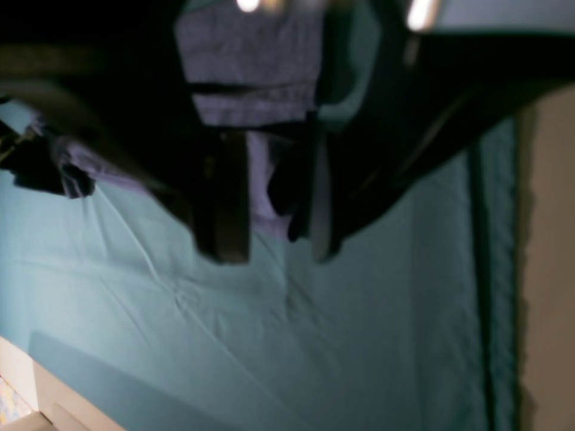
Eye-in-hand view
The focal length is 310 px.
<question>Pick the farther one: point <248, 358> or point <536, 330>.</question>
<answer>point <248, 358></answer>
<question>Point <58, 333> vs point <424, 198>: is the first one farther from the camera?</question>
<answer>Yes.</answer>
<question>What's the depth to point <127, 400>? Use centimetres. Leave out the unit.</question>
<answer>47.1</answer>
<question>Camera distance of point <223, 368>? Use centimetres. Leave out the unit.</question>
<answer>34.7</answer>
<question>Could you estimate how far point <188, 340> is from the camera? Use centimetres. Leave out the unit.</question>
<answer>38.1</answer>
